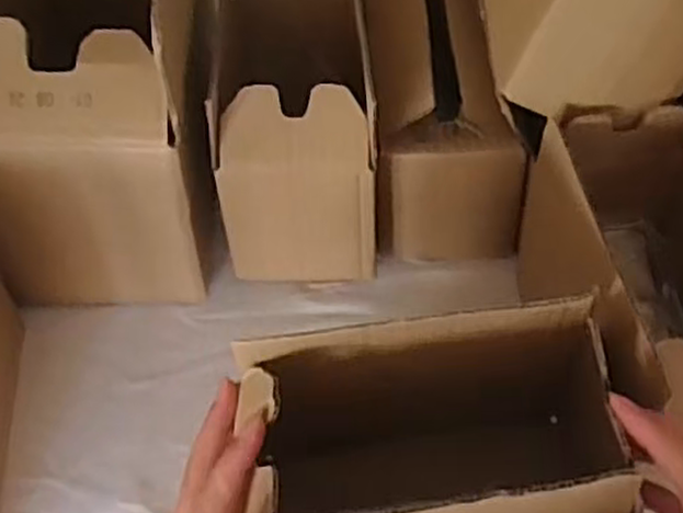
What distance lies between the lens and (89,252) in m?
0.517

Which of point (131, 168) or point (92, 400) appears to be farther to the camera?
point (92, 400)

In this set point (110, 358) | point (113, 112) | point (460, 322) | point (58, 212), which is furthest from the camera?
point (110, 358)

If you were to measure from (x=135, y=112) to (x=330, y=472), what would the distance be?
0.759ft

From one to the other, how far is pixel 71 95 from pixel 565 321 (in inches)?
11.11

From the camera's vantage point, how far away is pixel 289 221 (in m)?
0.518

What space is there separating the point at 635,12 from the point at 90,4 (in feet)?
1.374

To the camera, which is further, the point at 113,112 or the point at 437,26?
the point at 437,26

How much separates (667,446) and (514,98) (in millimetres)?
213

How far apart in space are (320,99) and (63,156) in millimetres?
148

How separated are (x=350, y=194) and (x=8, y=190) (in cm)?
19.7

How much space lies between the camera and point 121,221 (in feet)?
1.614

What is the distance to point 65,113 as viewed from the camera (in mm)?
442

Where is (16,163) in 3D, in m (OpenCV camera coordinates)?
(-0.180, -0.052, 0.457)

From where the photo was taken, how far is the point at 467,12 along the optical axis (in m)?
0.523

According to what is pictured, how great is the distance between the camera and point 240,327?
22.23 inches

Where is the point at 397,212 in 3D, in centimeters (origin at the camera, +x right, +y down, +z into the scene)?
(3.7, -3.0, 53.8)

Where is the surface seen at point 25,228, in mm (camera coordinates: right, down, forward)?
(-189, -17, 496)

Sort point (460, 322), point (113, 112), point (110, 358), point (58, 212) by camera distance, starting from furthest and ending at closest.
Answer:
point (110, 358) > point (58, 212) > point (113, 112) > point (460, 322)

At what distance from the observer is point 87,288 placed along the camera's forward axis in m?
0.548

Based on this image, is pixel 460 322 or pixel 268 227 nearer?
pixel 460 322

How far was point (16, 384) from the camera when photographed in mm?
536

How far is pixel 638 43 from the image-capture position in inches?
15.95
